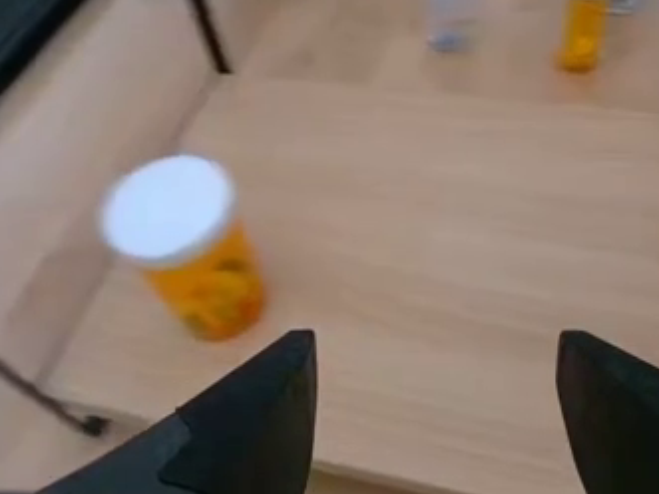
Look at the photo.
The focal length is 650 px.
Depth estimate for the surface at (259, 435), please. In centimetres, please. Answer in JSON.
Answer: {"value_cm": 7.4}
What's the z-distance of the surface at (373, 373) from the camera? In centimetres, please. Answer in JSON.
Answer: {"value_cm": 24.8}
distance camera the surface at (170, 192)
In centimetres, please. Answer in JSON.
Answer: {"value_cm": 23.0}
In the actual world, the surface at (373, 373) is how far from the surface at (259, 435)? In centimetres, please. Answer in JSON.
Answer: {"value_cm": 17.8}
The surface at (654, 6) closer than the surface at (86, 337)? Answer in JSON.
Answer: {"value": false}
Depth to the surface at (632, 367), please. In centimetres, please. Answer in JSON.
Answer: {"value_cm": 8.5}
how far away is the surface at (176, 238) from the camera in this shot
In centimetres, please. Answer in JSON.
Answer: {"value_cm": 21.8}
